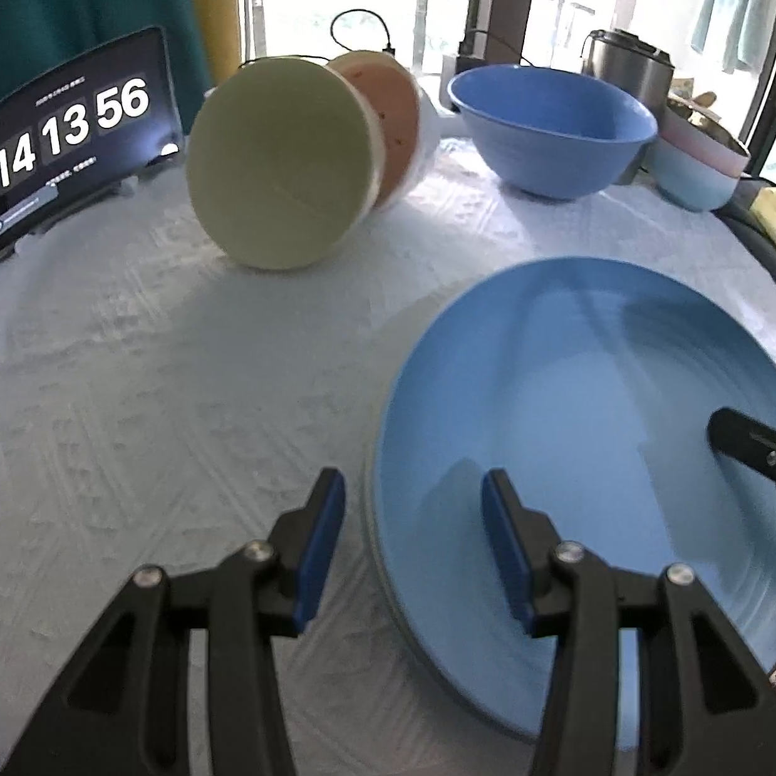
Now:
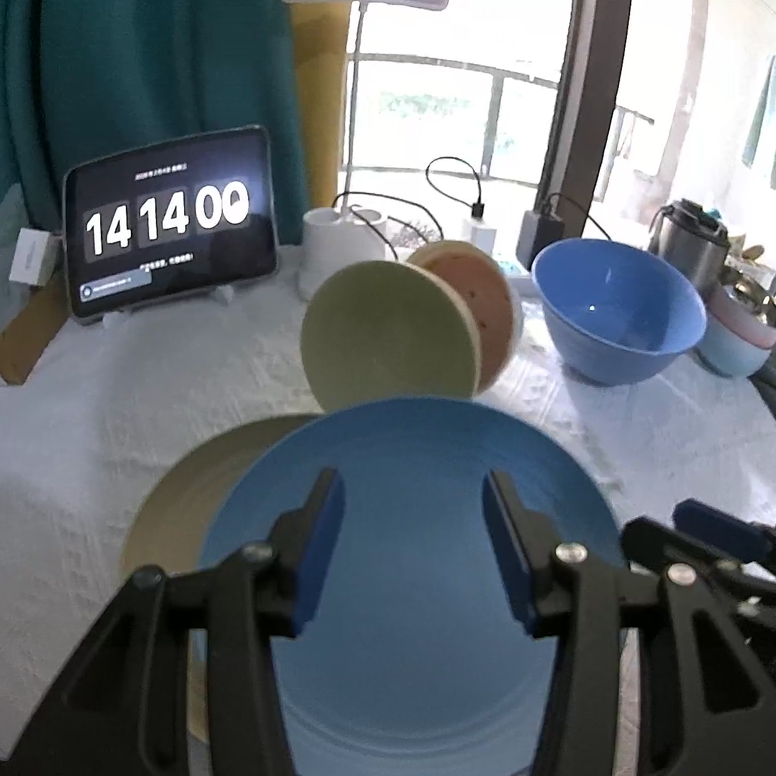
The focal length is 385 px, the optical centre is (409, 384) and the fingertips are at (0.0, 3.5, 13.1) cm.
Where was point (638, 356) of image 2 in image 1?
[584, 145]
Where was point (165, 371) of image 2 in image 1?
[70, 267]
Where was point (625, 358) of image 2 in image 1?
[570, 153]
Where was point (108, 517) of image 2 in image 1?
[10, 421]
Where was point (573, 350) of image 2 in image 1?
[508, 161]
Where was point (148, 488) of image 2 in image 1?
[48, 377]
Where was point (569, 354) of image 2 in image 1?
[505, 170]
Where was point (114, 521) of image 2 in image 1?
[17, 422]
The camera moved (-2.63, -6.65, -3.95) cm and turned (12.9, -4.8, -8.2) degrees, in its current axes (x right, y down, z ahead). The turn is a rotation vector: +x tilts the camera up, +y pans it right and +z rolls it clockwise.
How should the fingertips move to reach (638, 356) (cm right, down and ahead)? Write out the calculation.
Match in image 1: (584, 145)
Lens distortion: too large to triangulate
Estimated depth ≈ 24.4 cm
Right of the camera ≈ 16.7 cm
Down from the camera ≈ -2.1 cm
From the fingertips = (right, down, depth) - fingertips = (16.7, -2.1, 24.4) - (0.0, 3.5, 13.1) = (16.7, -5.6, 11.3) cm
Between the fingers? no
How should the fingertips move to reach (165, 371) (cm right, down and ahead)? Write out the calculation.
Match in image 1: (70, 267)
Lens distortion: too large to triangulate
Estimated depth ≈ 28.0 cm
Right of the camera ≈ -20.8 cm
Down from the camera ≈ -1.1 cm
From the fingertips = (right, down, depth) - fingertips = (-20.8, -1.1, 28.0) - (0.0, 3.5, 13.1) = (-20.8, -4.6, 14.9) cm
Between the fingers? no
